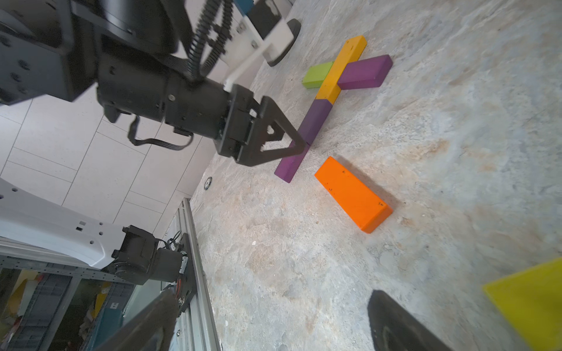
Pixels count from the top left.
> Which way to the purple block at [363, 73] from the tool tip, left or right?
right
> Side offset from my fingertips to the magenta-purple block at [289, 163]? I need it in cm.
right by 2.3 cm
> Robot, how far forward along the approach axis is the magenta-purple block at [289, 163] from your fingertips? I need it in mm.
208 mm
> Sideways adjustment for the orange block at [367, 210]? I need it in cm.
right by 8.3 cm
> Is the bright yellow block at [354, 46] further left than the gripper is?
nope
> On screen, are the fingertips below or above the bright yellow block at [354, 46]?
below
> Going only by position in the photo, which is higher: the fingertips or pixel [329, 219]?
pixel [329, 219]
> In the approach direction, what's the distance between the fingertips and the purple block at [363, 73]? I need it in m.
0.210 m
